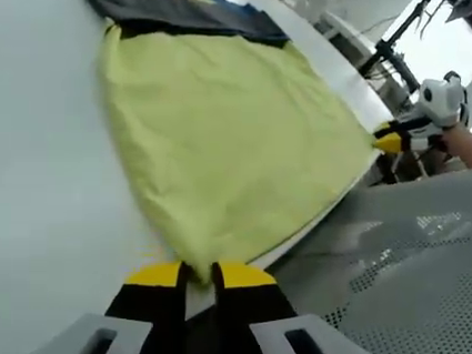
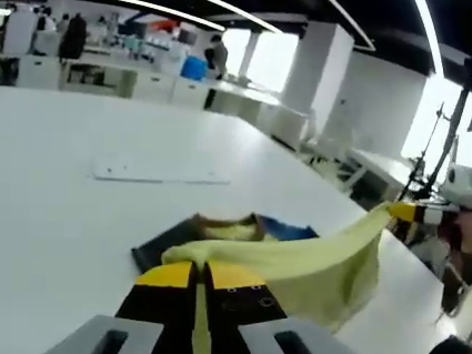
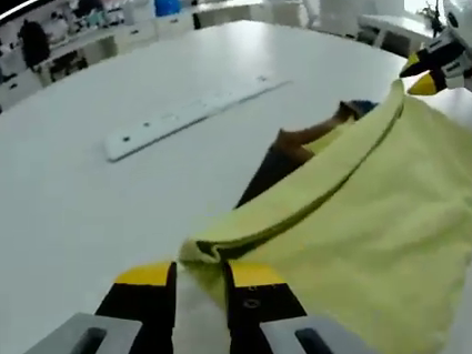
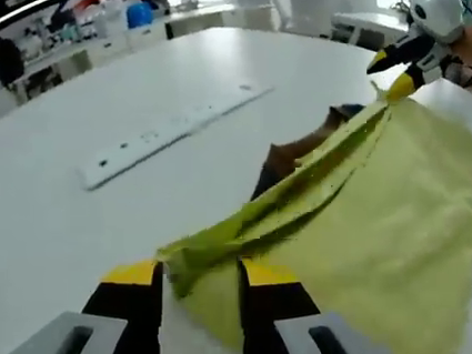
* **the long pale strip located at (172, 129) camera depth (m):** 0.27
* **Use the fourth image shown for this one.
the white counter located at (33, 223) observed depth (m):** 0.16
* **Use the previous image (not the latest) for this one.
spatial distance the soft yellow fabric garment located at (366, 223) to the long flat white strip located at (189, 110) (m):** 0.25
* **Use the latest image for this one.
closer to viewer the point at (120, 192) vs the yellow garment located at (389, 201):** yellow garment located at (389, 201)
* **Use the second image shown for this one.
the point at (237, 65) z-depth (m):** 5.73
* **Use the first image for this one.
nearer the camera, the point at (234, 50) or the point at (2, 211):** point at (2, 211)
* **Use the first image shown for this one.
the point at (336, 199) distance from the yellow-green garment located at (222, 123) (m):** 0.13
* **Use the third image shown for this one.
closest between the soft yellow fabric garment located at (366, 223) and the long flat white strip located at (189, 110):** soft yellow fabric garment
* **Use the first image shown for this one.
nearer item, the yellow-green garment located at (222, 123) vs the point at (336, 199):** yellow-green garment located at (222, 123)
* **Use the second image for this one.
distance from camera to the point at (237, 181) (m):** 0.55
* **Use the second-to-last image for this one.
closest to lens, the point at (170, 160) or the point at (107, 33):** point at (170, 160)
